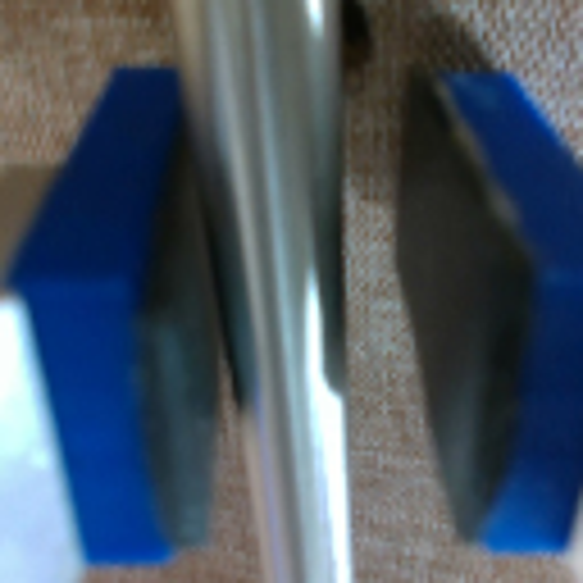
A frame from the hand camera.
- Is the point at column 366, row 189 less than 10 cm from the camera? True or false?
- true
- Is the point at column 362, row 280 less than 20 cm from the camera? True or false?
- true
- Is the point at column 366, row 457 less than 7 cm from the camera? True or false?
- false
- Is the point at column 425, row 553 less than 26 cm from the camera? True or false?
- true
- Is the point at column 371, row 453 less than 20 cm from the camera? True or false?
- true
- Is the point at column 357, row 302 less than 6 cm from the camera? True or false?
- false
